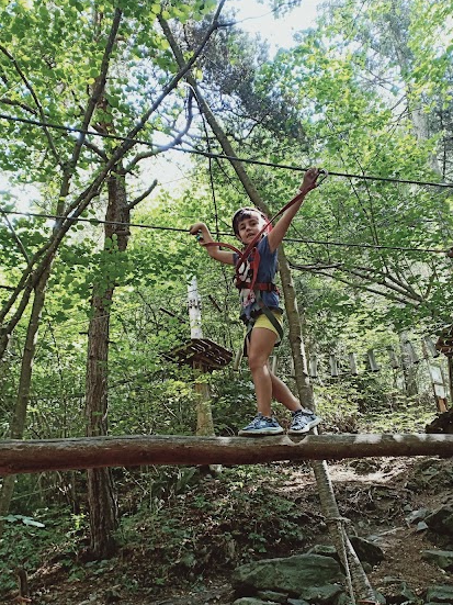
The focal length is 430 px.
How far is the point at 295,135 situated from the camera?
9.37 metres

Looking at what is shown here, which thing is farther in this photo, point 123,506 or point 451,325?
point 123,506

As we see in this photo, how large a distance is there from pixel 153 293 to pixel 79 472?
4264 millimetres

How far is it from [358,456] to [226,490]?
4870 millimetres

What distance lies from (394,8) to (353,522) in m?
13.8

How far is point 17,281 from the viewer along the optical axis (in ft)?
20.8

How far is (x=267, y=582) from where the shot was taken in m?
4.78

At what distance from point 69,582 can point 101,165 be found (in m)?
5.29

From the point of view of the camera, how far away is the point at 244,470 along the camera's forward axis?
7.00 meters

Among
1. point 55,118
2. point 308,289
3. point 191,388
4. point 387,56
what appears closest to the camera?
point 55,118

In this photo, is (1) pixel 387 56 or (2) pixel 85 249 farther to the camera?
(1) pixel 387 56

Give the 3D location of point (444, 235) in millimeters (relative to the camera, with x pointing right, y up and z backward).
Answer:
(2859, 876, -5669)

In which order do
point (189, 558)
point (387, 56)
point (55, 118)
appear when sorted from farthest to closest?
point (387, 56), point (189, 558), point (55, 118)

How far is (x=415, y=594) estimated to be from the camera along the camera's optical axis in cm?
433

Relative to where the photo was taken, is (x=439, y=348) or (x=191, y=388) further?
(x=439, y=348)

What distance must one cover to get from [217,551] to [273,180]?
5.66 m

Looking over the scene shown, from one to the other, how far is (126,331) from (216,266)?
2624 mm

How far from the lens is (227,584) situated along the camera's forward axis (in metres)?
5.24

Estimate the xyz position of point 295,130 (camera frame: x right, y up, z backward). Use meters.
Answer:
(1.50, 3.74, -9.43)

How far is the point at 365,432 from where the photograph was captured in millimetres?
10243

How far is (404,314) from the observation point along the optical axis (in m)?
5.60

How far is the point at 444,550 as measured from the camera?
5231mm

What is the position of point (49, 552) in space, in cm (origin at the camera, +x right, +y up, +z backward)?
(-251, -355, -609)
